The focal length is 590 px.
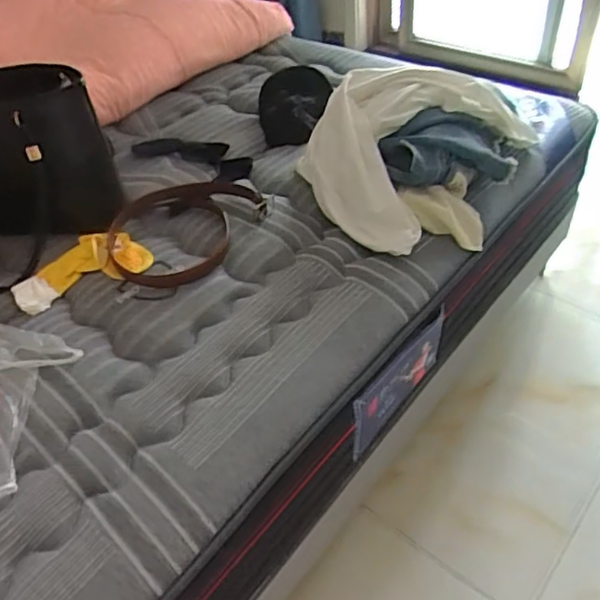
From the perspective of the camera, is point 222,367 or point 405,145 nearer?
point 222,367

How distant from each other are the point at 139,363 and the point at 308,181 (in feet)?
1.56

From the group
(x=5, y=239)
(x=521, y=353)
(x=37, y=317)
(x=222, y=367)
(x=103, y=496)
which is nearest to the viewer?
(x=103, y=496)

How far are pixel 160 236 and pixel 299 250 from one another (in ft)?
0.89

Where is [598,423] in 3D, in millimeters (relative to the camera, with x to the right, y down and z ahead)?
(639, 264, 1267)

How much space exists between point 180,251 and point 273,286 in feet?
0.65

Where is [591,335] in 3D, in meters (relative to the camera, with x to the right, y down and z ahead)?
(0.679, 0.083, 1.381)

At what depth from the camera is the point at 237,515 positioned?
0.71 meters

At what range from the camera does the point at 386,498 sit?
1.21 meters

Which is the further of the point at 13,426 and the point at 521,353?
the point at 521,353

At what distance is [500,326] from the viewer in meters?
1.43

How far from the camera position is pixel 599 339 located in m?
1.37

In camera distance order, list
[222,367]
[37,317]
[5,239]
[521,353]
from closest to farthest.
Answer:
[222,367], [37,317], [5,239], [521,353]

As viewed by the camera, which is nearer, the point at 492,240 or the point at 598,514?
the point at 492,240

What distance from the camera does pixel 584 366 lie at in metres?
1.34

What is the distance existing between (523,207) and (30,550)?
931 millimetres

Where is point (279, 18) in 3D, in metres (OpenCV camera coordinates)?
(-0.055, -0.759, 1.599)

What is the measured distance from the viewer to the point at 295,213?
1.11 meters

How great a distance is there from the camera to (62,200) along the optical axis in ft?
3.50

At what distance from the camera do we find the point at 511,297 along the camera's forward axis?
1.43m

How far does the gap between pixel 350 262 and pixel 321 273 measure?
5.3 centimetres

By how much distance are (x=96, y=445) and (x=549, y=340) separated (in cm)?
106.2

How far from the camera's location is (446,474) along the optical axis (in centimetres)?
122.9
